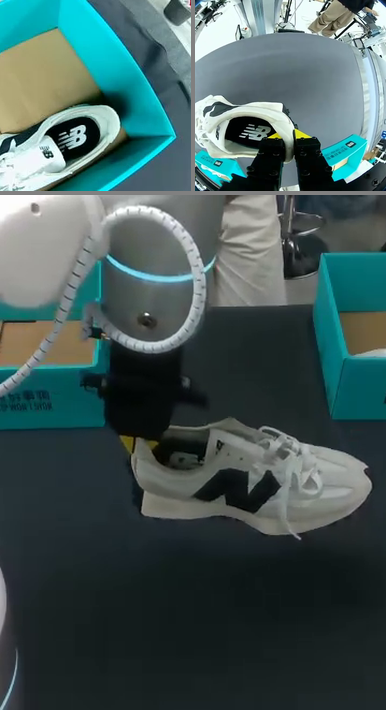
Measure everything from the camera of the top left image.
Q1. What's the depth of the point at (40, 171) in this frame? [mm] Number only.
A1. 229

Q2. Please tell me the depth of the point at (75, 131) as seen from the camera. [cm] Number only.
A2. 29.4

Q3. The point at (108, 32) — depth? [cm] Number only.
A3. 26.3

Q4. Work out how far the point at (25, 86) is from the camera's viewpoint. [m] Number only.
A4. 0.338

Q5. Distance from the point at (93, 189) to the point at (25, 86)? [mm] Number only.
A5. 227

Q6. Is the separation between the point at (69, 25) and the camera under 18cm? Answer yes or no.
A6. no

